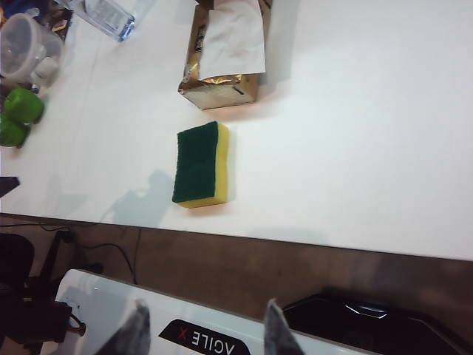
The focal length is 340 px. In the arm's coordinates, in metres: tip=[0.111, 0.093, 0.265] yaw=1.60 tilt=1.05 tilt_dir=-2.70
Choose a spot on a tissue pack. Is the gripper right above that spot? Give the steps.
Tissue pack: pixel (232, 89)
Going straight down, the gripper lands at: (401, 311)
Gap right in the picture: about -0.149 m
Gap up in the picture: about 0.253 m
Picture right, in the arm's axes = (cos(yaw), sin(yaw)) = (cos(1.60), sin(1.60)) = (-0.029, 1.000)
Picture up, in the arm's axes = (-sin(yaw), cos(yaw)) = (-1.000, -0.029)
Move = gap right * picture right + gap up * picture up = -0.149 * (-0.029, 1.000) + 0.253 * (-1.000, -0.029) = (-0.249, -0.156) m
Goal = tip + move = (0.111, 0.093) + (-0.249, -0.156) = (-0.138, -0.063) m
Length of the move = sqrt((-0.249)^2 + (-0.156)^2) = 0.294 m
Lined up (within 0.02 m)? 0.294 >= 0.02, so no
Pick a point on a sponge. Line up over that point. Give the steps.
Sponge: pixel (201, 184)
Going straight down, the gripper lands at: (401, 311)
Gap right in the picture: about -0.204 m
Gap up in the picture: about 0.142 m
Picture right, in the arm's axes = (cos(yaw), sin(yaw)) = (cos(1.60), sin(1.60)) = (-0.029, 1.000)
Picture up, in the arm's axes = (-sin(yaw), cos(yaw)) = (-1.000, -0.029)
Move = gap right * picture right + gap up * picture up = -0.204 * (-0.029, 1.000) + 0.142 * (-1.000, -0.029) = (-0.136, -0.208) m
Goal = tip + move = (0.111, 0.093) + (-0.136, -0.208) = (-0.025, -0.115) m
Length of the move = sqrt((-0.136)^2 + (-0.208)^2) = 0.249 m
Lined up before the move (within 0.02 m)? 0.249 >= 0.02, so no
